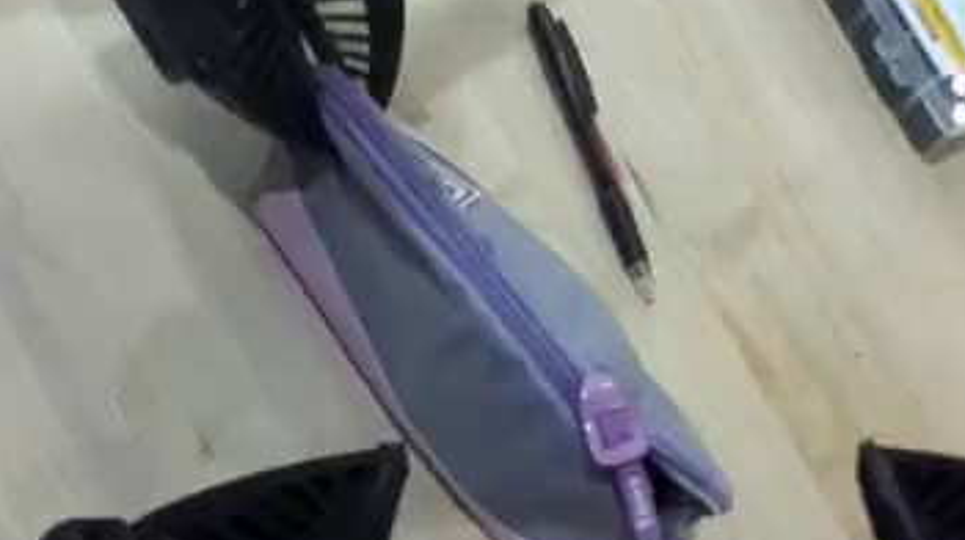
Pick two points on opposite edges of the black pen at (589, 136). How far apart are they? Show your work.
Physical size ≈ 14.2 cm
Opposite edges: (541, 3), (649, 300)
Size in pixels = √((649 - 541)² + (300 - 3)²) = 316 px
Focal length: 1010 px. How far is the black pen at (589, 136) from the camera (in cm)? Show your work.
Depth = focal length × physical size / size in pixels = 1010 × 14.2 / 316 = 45.4 cm
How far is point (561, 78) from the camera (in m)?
0.45
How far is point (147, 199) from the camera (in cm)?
39.7
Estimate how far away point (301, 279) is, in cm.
39.3
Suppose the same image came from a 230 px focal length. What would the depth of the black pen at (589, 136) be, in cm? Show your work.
Depth = focal length × physical size / size in pixels = 230 × 14.2 / 316 = 10.3 cm
